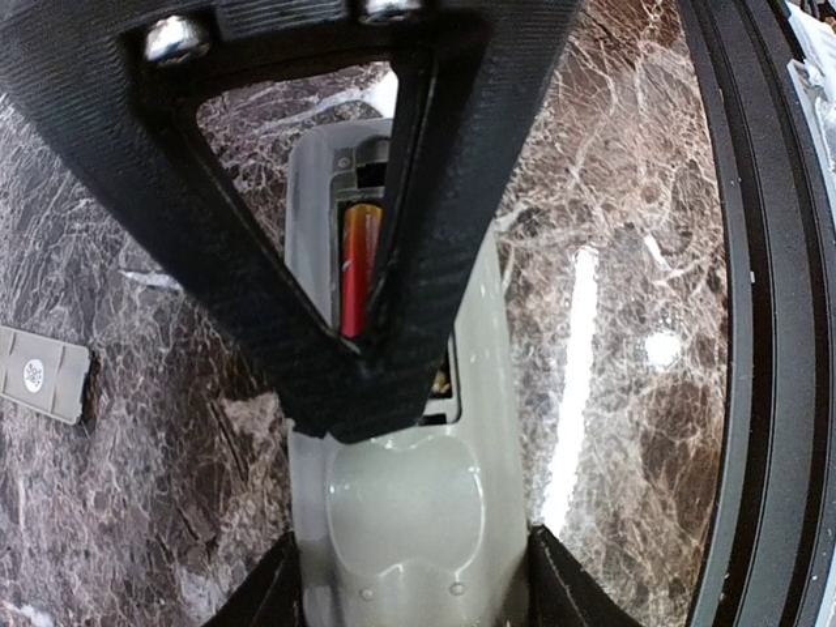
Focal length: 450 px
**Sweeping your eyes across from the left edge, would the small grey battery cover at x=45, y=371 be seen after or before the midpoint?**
before

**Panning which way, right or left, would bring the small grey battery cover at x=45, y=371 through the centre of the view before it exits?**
left

